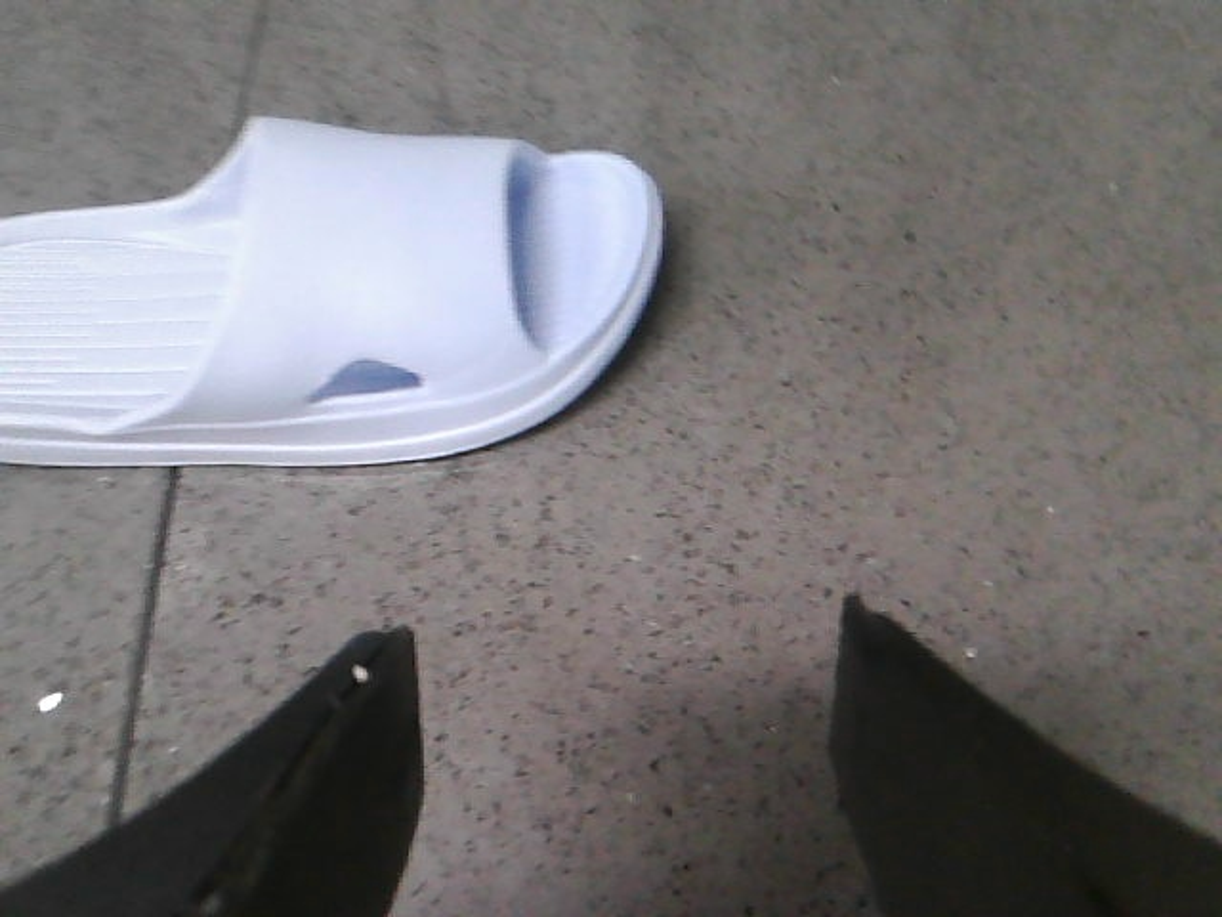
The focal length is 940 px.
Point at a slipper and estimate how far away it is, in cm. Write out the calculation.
Location: (358, 297)
Edge pixels: (331, 127), (331, 463)
Size in pixels = 463 - 127 = 336 px
Actual size ≈ 10.0 cm
Depth = focal length · actual size / size in pixels = 940 · 10.0 / 336 = 28.0 cm
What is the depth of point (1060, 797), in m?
0.074
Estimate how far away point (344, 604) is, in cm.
26.4
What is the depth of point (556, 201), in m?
0.305
